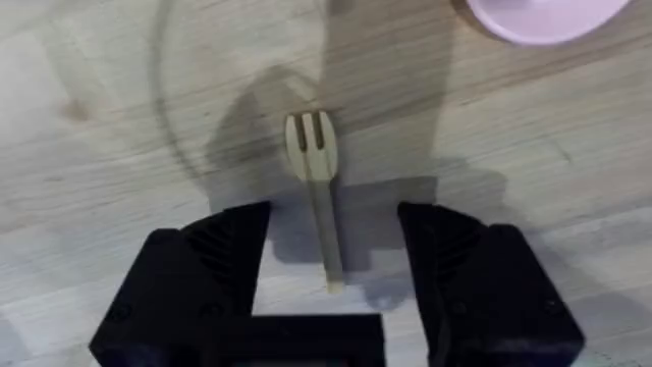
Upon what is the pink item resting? A light wood-grained surface
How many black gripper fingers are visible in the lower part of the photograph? Two
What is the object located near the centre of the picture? A small fork
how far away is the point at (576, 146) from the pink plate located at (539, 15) About 7.1 cm
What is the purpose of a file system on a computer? A file system organises how data is stored, named and retrieved on a storage device.
